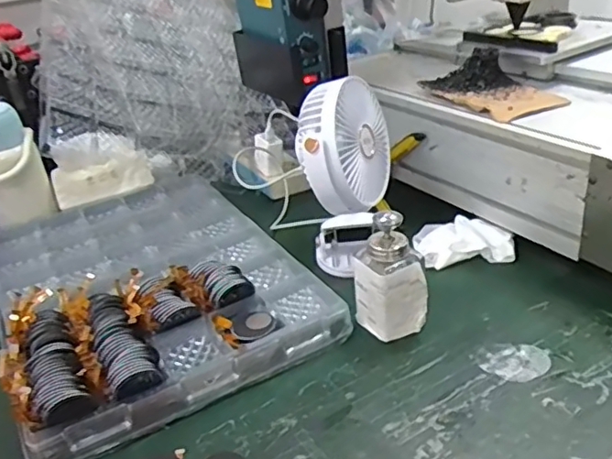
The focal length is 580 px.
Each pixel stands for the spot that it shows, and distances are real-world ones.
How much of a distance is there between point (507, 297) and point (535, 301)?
28 millimetres

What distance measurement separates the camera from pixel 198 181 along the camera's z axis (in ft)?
2.828

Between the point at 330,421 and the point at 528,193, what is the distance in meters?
0.326

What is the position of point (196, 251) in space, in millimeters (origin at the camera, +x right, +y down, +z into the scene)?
(-133, 27, 707)

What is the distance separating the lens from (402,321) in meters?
0.545

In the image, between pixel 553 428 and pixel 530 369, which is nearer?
pixel 553 428

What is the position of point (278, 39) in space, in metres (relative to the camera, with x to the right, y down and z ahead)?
(-0.035, -0.244, 0.746)

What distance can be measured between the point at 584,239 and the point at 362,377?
26.5 centimetres

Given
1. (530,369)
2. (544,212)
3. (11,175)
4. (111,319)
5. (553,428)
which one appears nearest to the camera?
(553,428)

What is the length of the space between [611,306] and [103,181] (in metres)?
0.650

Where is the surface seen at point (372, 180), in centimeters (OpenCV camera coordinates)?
(7.7, -5.8, 67.2)

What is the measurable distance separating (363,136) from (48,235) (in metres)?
0.435

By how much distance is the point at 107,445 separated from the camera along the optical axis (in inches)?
18.35

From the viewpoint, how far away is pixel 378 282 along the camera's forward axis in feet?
1.702

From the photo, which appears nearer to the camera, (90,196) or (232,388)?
(232,388)

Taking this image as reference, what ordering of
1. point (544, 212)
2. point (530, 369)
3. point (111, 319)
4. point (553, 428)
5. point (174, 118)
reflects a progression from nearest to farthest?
point (553, 428), point (530, 369), point (111, 319), point (544, 212), point (174, 118)

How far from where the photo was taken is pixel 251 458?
44.8cm

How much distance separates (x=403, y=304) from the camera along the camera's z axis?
53.9cm

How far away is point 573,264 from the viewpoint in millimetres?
623

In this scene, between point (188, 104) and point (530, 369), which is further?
point (188, 104)

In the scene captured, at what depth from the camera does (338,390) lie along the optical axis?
1.649ft

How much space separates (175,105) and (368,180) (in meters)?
0.333

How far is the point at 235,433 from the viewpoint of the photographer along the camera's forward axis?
47.0cm
